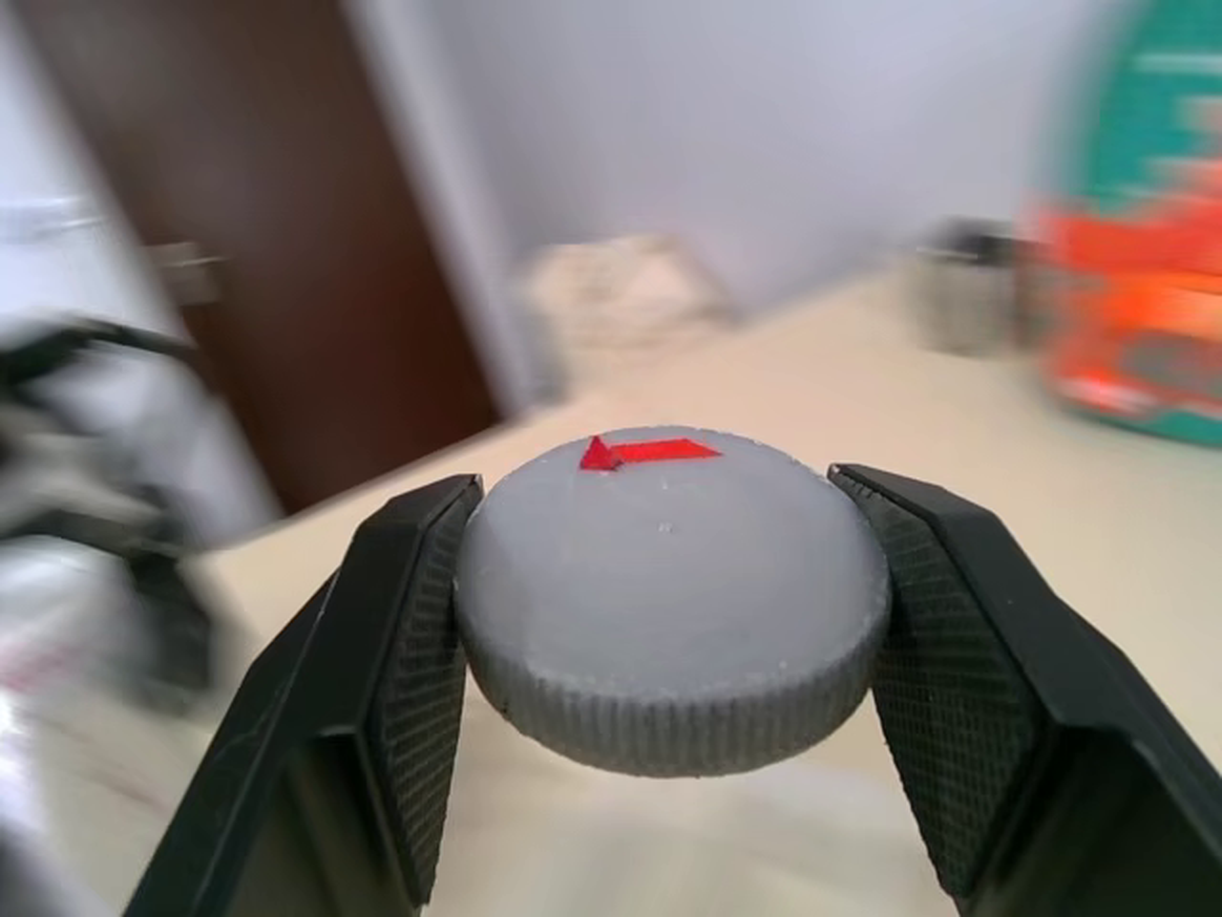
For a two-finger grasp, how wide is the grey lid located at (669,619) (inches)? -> Around 1.7 inches, I'd say.
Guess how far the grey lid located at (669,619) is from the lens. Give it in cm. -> Around 7.4 centimetres.
